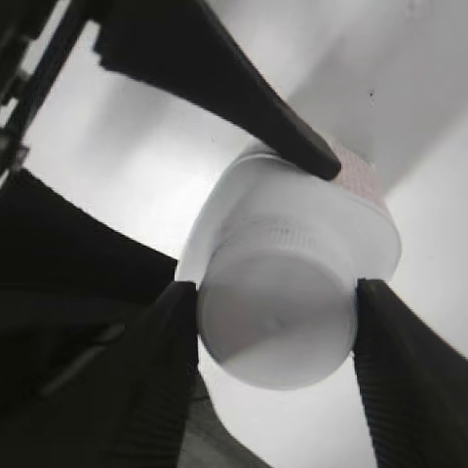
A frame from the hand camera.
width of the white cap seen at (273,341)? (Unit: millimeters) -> 36 mm.
